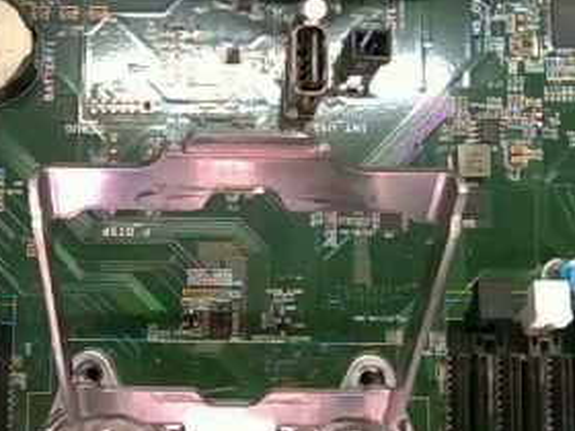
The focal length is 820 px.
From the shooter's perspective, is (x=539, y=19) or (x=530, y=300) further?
(x=539, y=19)

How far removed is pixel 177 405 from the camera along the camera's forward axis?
0.155m

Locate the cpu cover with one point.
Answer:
[245,183]

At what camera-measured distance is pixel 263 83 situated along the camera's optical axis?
172 millimetres

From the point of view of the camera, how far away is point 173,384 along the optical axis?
159 mm

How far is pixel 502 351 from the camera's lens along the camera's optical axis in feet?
0.535

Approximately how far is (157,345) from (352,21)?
0.079m

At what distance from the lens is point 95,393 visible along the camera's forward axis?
0.155m

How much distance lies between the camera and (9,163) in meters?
0.163

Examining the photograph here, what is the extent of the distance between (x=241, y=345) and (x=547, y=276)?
0.063 m

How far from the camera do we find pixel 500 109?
0.177 m

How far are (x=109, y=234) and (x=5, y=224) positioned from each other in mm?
22

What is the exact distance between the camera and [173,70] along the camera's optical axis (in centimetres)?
17.0

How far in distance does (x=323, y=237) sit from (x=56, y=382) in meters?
0.061

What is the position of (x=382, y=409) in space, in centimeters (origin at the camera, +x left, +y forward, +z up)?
(-1.8, 16.0, -3.8)

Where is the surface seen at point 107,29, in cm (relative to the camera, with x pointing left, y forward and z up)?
(3.8, 17.0, 3.9)
